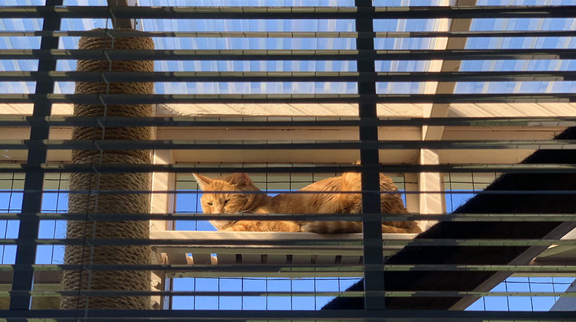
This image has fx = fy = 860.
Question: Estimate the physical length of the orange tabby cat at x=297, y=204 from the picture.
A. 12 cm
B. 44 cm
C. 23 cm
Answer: B. 44 cm

